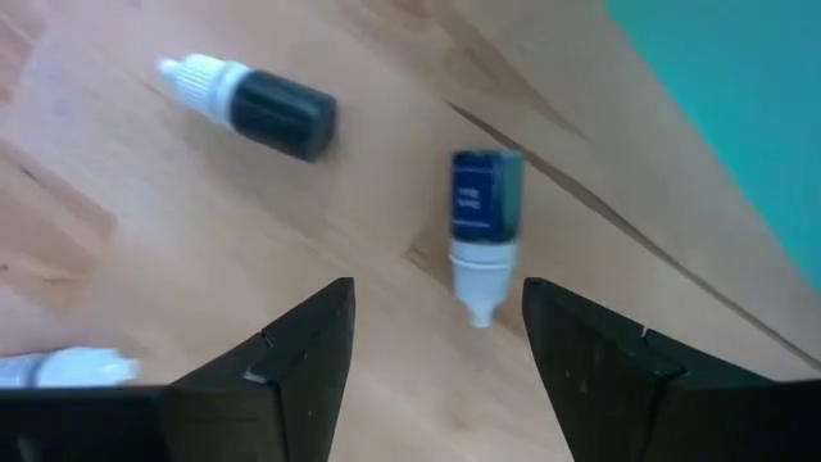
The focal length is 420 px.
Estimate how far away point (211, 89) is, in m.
0.106
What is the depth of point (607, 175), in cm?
11.8
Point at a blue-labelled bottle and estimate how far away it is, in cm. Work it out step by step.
Pixel: (485, 168)
Opposite edges: (451, 237), (515, 239)
Span in the image = √((515 - 451)² + (239 - 237)²) = 64 px
Actual span ≈ 1.7 cm
Distance from the camera = focal length · actual span / span in the image = 420 · 1.7 / 64 = 11.2 cm
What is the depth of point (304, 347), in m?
0.069
